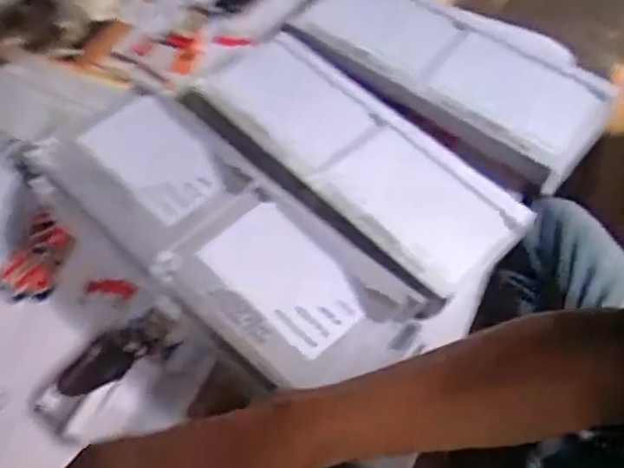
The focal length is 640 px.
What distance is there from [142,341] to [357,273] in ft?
0.58

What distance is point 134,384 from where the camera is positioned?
0.47m

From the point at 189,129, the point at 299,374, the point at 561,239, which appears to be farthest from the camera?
the point at 561,239

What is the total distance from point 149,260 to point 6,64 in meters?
0.29

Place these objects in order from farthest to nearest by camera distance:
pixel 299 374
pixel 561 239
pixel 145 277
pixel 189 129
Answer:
pixel 561 239
pixel 189 129
pixel 145 277
pixel 299 374

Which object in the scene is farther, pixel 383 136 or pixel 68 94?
pixel 68 94

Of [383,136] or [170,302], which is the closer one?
[170,302]

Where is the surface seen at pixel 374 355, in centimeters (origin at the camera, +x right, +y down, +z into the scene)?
(4.4, 8.5, 44.2)

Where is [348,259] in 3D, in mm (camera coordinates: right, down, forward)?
(28, 19, 478)

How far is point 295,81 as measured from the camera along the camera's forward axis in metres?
0.59

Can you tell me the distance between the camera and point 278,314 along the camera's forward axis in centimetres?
44.5

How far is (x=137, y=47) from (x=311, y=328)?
0.41 m

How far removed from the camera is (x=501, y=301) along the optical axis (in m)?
0.74

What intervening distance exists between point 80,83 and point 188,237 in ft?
0.87

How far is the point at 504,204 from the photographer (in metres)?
0.54

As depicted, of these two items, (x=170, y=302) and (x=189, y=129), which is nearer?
(x=170, y=302)

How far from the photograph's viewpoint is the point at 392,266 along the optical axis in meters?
0.48

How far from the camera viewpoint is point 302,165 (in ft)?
1.80

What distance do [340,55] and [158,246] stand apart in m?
0.28

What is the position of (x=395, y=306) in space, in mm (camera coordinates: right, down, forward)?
(61, 52, 459)

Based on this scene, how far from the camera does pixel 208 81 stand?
0.62 meters

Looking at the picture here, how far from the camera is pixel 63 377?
0.48 meters

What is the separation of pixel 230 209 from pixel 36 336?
7.23 inches
